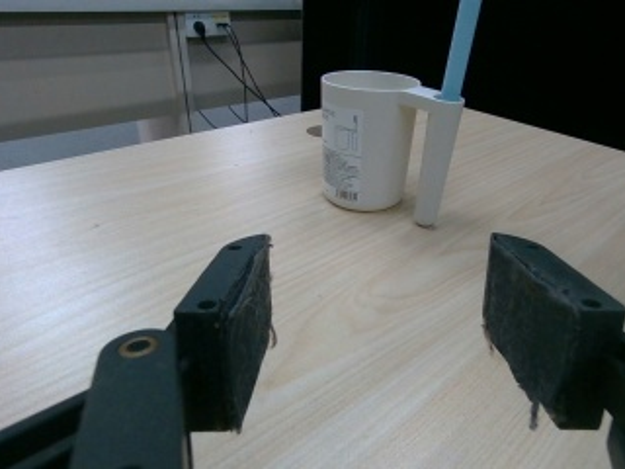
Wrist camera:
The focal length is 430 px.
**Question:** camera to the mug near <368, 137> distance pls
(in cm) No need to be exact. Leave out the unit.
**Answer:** 31

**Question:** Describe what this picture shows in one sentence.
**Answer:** A black two-fingered gripper is open over a pale wood-look table, with a white mug holding a light blue stick in its handle and a wall outlet with black cords in the background.

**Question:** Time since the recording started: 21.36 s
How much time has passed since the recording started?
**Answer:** 21.36 s

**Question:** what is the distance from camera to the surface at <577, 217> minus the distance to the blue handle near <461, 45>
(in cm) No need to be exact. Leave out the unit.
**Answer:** 8

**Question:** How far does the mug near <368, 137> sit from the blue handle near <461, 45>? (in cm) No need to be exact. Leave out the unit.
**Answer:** 9

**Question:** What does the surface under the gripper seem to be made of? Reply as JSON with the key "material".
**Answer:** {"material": "wood or wood-look laminate"}

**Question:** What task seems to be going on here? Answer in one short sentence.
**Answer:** The open gripper seems to be reaching toward the white mug or the blue stick in its handle.

